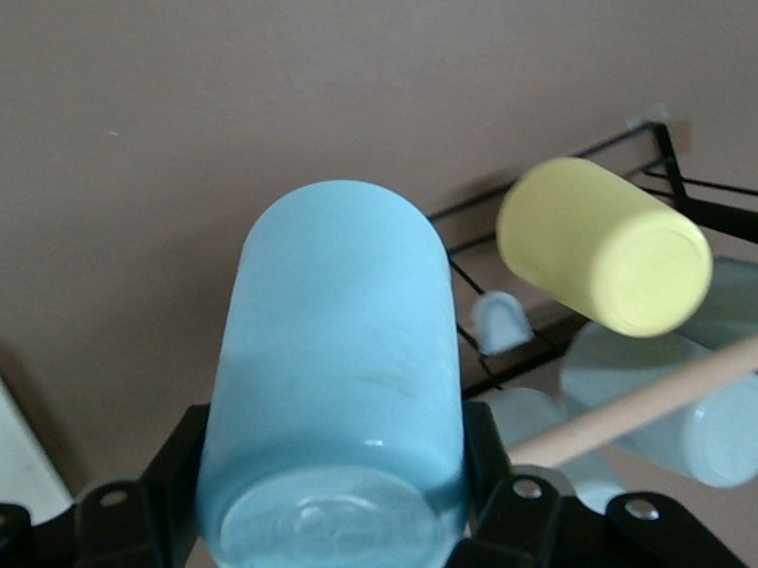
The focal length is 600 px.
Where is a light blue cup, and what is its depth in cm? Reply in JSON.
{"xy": [333, 463], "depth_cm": 11.1}
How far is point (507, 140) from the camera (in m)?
0.398
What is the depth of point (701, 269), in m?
0.254
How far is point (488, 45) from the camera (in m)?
0.385
